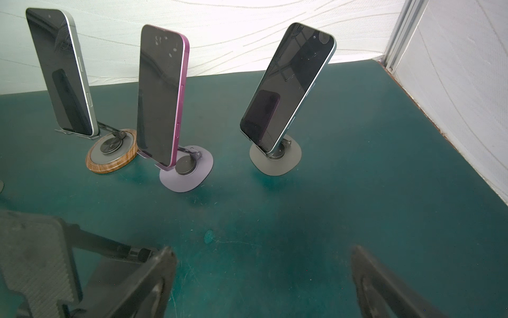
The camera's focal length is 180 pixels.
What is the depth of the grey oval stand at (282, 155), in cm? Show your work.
Actual size ~ 8.3 cm
Edges: (253, 163), (301, 150)
Size in the image = sqrt((301 - 253)**2 + (163 - 150)**2) = 50 px
Depth = focal length * actual size / size in the image = 180 * 8.3 / 50 = 29.9 cm
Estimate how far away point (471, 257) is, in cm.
19.5
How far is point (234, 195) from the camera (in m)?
0.261
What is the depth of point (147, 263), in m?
0.074
